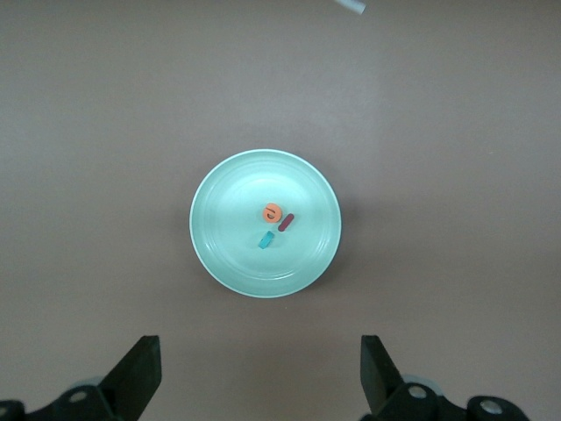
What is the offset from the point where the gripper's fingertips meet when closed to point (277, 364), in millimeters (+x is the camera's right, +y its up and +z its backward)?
(2, -161, -339)

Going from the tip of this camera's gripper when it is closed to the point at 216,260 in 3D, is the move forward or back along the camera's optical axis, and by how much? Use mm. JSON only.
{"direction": "forward", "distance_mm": 298}

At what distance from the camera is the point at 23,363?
0.52m

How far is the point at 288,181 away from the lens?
45.4 centimetres

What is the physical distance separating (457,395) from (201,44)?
0.61 m

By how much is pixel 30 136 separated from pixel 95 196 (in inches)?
4.65

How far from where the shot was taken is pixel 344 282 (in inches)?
18.90

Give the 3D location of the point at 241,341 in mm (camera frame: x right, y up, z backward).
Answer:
(-61, -187, -499)

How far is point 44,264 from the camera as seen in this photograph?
1.602 ft

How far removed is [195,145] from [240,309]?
0.24 meters

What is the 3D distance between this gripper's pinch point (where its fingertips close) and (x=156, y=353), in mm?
48

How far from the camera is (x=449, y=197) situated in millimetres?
456

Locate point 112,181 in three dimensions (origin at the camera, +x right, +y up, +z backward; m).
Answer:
(-0.235, 0.045, -0.466)

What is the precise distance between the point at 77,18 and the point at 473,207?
0.58 m

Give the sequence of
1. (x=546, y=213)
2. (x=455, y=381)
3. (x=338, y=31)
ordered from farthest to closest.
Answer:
(x=455, y=381), (x=546, y=213), (x=338, y=31)

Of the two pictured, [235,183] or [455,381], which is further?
[455,381]

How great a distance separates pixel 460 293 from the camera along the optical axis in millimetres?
478

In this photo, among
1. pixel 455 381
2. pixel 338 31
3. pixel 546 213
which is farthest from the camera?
pixel 455 381

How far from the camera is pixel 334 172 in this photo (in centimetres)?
45.6

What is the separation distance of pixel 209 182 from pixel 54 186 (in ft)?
0.73

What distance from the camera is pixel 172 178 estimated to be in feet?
1.52

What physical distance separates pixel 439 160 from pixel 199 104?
1.069 feet

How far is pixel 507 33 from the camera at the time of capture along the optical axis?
16.58 inches

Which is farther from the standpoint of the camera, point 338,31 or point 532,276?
point 532,276

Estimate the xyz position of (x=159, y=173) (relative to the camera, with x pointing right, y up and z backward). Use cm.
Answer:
(-16.8, 5.6, -46.2)

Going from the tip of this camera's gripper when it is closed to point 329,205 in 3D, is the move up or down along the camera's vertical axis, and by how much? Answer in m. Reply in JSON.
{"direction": "up", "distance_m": 0.074}
